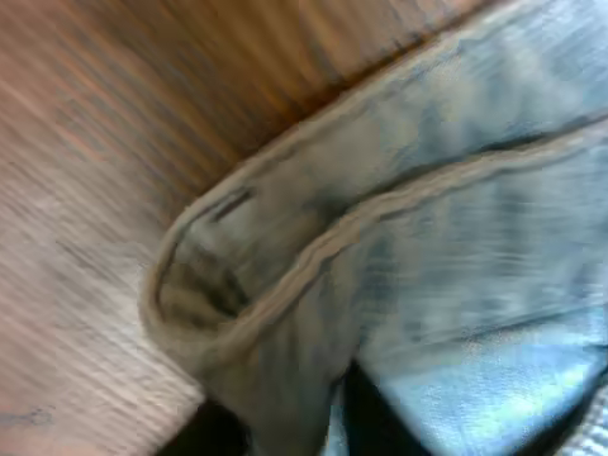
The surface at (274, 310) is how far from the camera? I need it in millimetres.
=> Maybe 84 millimetres.
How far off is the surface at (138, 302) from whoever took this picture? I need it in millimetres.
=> That's 90 millimetres.
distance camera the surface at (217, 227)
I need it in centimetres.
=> The depth is 8.4 centimetres.
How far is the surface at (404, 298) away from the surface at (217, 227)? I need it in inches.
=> Best guess: 1.7 inches.
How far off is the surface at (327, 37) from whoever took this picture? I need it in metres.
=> It's roughly 0.073 metres from the lens.
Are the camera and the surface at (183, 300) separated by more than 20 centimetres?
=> no
